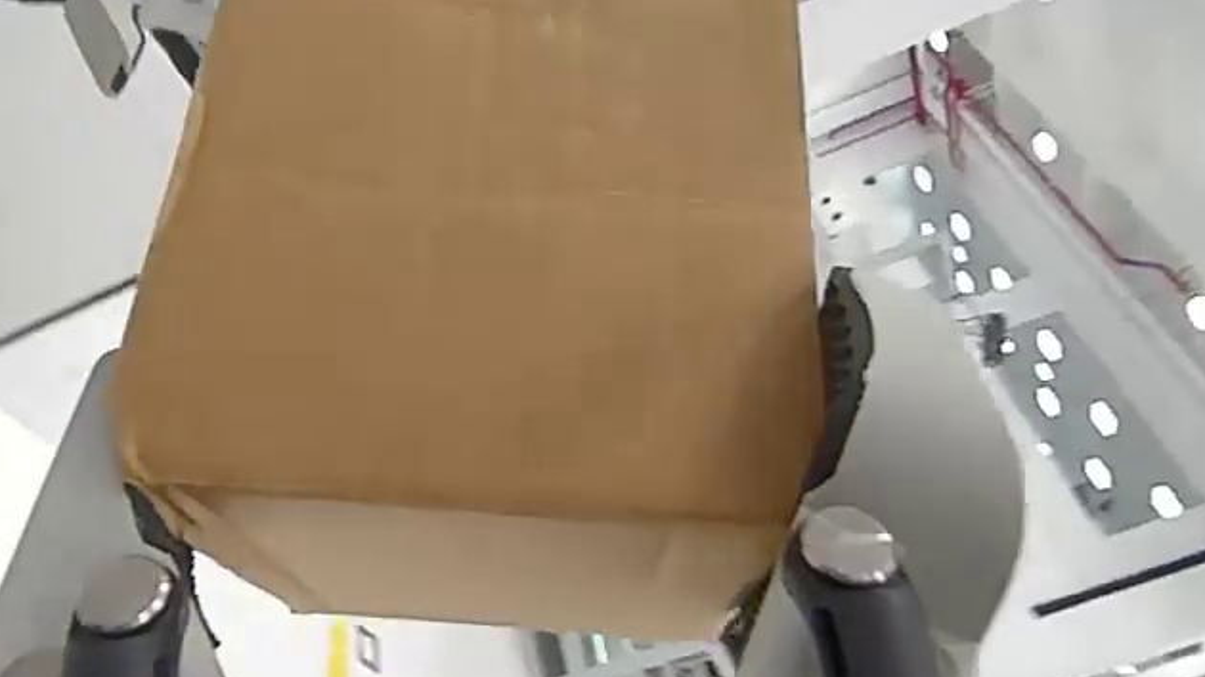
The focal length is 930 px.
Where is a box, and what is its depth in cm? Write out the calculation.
Position in the image: (484, 234)
Opposite edges: (141, 282), (814, 305)
Apparent span = √((814 − 141)² + (305 − 282)²) = 673 px
Actual span ≈ 7.8 cm
Distance = focal length × actual span / apparent span = 930 × 7.8 / 673 = 10.8 cm
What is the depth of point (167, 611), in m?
0.09
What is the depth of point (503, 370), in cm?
10.5
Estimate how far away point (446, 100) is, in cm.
12.0
